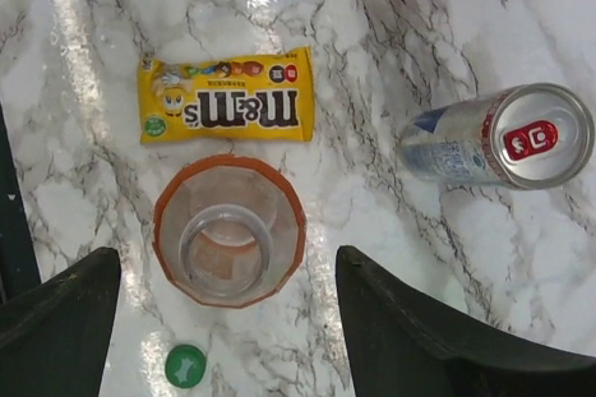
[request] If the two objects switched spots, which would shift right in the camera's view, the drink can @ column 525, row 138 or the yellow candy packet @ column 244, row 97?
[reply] the yellow candy packet
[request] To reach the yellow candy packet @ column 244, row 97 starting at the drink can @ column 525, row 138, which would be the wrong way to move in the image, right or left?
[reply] right
